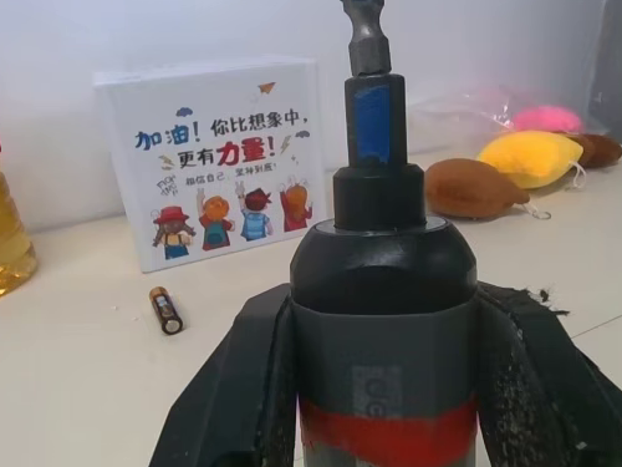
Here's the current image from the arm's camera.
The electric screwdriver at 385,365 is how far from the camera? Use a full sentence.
The image puts the electric screwdriver at 385,365 at a depth of 7.8 cm.
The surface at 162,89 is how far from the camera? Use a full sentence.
The image puts the surface at 162,89 at a depth of 36.4 cm.
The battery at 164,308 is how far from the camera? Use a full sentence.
The image puts the battery at 164,308 at a depth of 33.3 cm.
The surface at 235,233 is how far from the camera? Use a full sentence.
The image puts the surface at 235,233 at a depth of 42.6 cm.
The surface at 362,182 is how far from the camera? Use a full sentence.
The image puts the surface at 362,182 at a depth of 8.3 cm.
